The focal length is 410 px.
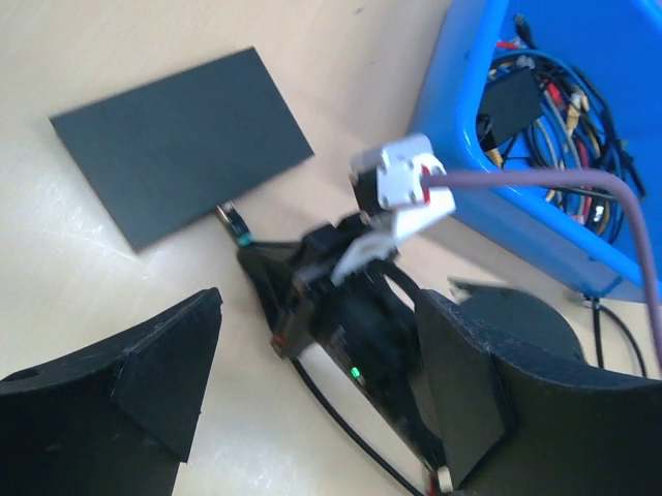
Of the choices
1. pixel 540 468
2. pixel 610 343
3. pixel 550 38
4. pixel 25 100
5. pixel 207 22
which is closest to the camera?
pixel 540 468

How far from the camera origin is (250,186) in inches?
12.53

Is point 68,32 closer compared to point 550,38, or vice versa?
point 68,32

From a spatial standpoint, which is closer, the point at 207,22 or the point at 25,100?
the point at 25,100

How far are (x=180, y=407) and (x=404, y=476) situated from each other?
12.98 inches

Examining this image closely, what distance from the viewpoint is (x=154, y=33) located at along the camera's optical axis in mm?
309

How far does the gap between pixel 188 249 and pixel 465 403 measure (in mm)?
257

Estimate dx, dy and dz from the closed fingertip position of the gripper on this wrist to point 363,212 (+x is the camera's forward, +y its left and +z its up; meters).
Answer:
(0.045, -0.020, 0.036)

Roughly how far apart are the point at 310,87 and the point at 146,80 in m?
0.138

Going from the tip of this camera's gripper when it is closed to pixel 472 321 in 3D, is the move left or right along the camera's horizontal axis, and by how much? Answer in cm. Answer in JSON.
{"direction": "right", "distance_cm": 4.3}

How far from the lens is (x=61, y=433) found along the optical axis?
0.063 metres

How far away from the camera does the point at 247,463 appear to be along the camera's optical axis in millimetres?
310

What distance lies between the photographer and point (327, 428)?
344mm

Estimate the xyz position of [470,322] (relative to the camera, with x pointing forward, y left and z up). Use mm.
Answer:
(106, -36, -18)

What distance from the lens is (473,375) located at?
3.50 inches

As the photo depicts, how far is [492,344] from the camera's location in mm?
90

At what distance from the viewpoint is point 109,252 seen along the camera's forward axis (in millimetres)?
280

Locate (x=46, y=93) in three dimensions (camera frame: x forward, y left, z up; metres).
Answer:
(0.273, 0.196, 0.109)

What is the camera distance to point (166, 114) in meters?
0.292

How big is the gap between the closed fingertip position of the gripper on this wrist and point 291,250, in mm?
99

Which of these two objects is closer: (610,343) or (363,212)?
(363,212)

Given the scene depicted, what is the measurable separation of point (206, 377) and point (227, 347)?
186 millimetres

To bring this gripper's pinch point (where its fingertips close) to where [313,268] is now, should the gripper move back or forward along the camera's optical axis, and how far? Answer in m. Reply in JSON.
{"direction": "forward", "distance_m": 0.067}

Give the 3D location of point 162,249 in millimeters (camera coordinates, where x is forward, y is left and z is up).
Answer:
(297, 126, 3)

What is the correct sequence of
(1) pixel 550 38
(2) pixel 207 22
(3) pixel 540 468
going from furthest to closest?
(1) pixel 550 38, (2) pixel 207 22, (3) pixel 540 468

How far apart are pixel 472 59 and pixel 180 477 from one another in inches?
12.17

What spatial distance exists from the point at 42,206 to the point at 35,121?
0.058 metres
